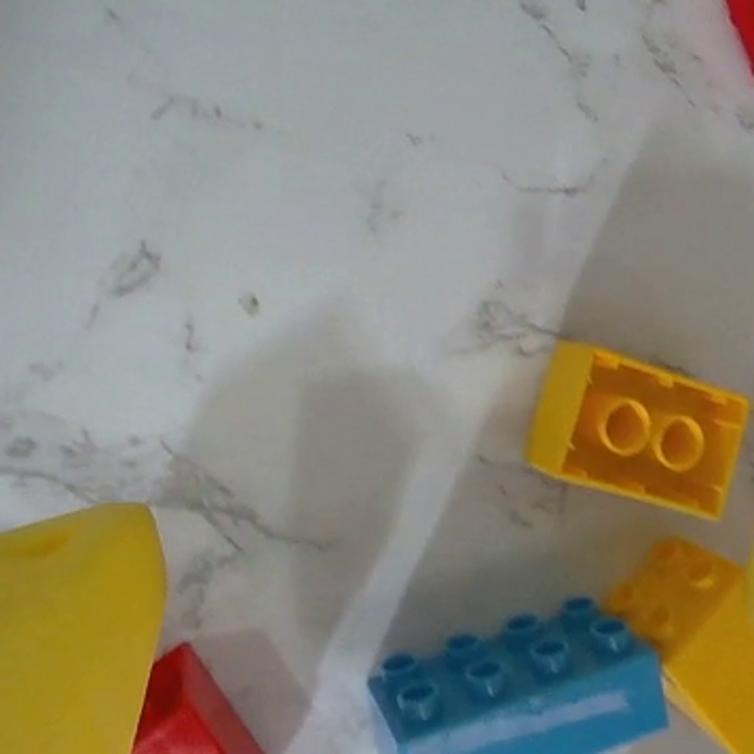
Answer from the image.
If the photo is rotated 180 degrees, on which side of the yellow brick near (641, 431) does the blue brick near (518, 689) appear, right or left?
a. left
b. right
b. right

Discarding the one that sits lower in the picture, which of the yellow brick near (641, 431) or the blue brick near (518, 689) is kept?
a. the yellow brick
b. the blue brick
a. the yellow brick

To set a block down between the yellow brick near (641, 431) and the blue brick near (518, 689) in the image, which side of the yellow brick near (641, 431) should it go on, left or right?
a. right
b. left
b. left

